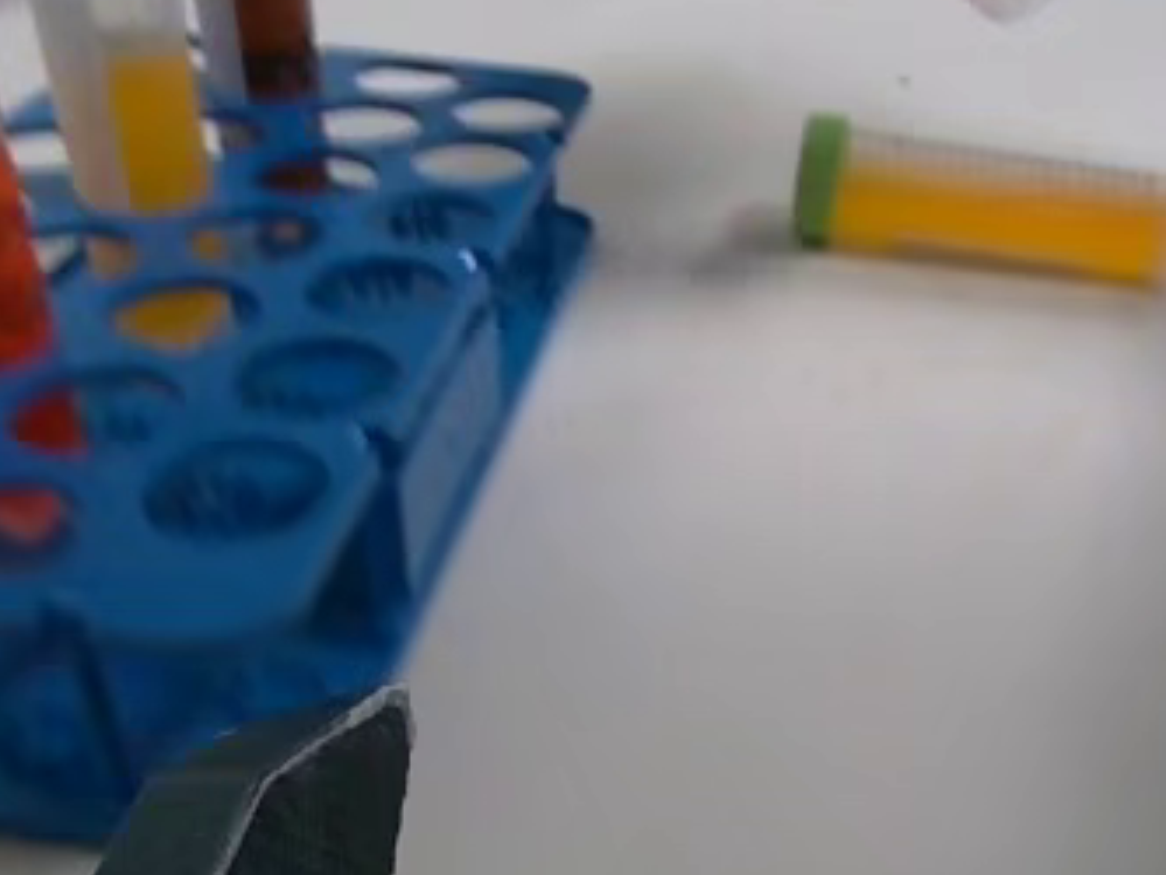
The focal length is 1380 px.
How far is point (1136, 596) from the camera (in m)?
0.269
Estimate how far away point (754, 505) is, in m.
0.288
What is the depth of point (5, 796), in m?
0.211
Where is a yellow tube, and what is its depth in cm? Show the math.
Position in the image: (880, 190)
Endpoints: (993, 261), (1006, 157)
Span in pixels = √((1006 − 993)² + (261 − 157)²) = 105 px
Real span ≈ 2.9 cm
Depth = focal length × real span ÷ span in pixels = 1380 × 2.9 ÷ 105 = 38.1 cm
